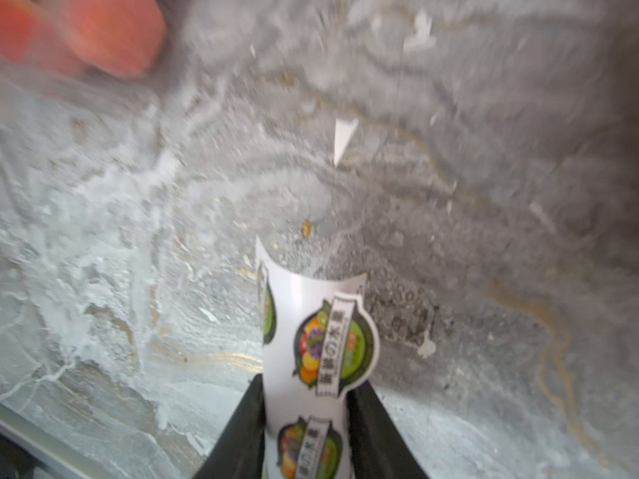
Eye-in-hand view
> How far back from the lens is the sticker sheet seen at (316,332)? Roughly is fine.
Its depth is about 7 centimeters.
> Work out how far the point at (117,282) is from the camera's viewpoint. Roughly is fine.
The point at (117,282) sits about 16 centimeters away.
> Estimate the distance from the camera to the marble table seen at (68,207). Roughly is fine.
17 centimeters.
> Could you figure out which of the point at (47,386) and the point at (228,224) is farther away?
The point at (47,386) is further.
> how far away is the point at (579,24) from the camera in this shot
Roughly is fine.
10 centimeters or so.
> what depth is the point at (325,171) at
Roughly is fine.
Somewhere near 13 centimeters.
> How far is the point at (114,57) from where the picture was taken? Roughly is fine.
12 centimeters or so.
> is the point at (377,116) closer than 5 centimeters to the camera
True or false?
false
